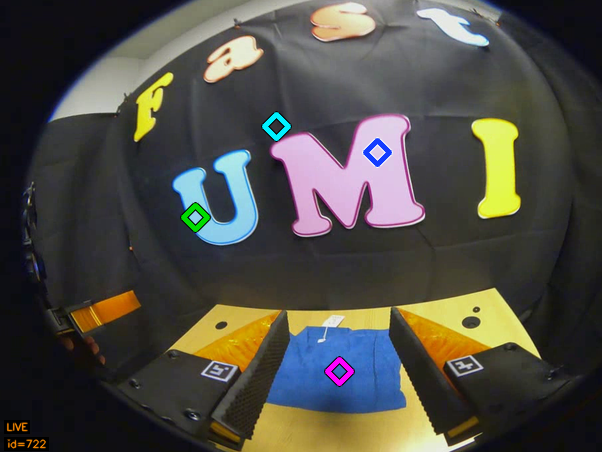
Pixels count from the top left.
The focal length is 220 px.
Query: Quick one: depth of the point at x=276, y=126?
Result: 52.8 cm
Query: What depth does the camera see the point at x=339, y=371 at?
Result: 38.7 cm
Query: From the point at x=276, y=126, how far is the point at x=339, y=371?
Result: 72.3 cm
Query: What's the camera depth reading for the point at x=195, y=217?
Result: 70.3 cm
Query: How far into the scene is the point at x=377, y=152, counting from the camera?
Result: 47.1 cm
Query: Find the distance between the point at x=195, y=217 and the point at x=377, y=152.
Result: 63.1 cm
